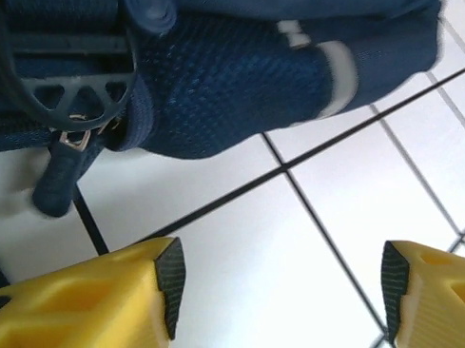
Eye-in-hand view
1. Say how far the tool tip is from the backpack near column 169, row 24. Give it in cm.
6.7 cm
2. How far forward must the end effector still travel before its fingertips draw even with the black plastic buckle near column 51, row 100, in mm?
8 mm
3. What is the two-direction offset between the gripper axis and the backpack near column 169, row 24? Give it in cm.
3.0 cm left, then 5.1 cm up
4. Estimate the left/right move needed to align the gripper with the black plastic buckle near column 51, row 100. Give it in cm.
5.2 cm left
